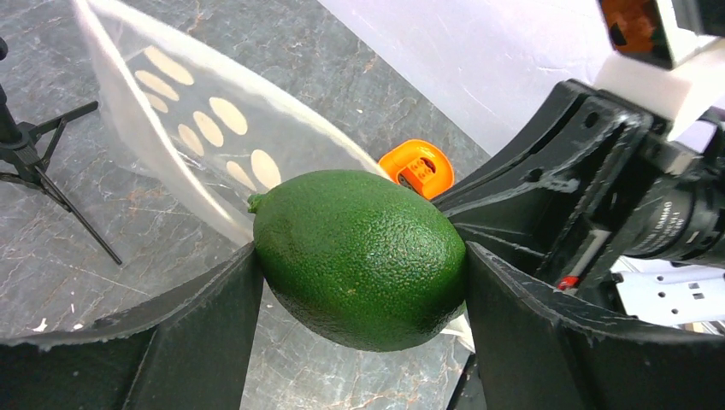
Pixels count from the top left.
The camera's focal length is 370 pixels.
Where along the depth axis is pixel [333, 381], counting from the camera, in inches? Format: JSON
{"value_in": 14.7}
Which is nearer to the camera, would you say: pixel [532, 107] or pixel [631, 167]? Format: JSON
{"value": "pixel [631, 167]"}
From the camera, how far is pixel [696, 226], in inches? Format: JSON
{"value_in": 7.0}
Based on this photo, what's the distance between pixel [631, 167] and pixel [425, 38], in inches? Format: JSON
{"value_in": 22.1}
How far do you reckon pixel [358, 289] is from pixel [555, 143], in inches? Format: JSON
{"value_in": 4.7}
